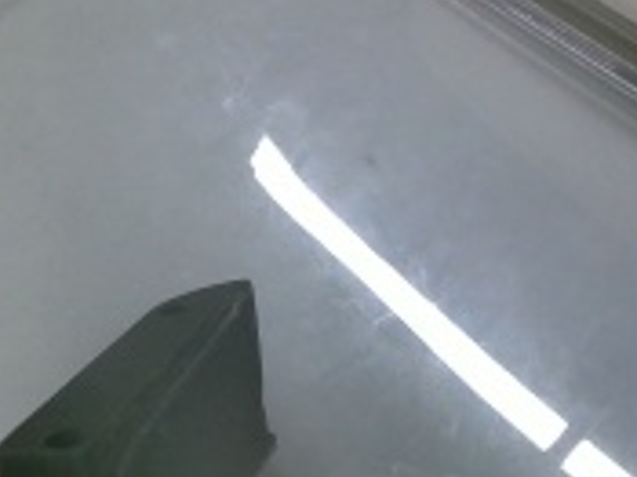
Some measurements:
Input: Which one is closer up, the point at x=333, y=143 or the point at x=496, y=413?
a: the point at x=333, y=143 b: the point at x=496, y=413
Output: b: the point at x=496, y=413
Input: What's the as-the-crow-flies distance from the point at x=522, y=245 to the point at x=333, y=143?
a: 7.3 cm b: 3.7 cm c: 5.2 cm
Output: b: 3.7 cm
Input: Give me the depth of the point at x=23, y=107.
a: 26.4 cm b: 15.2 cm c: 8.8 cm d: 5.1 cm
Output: b: 15.2 cm
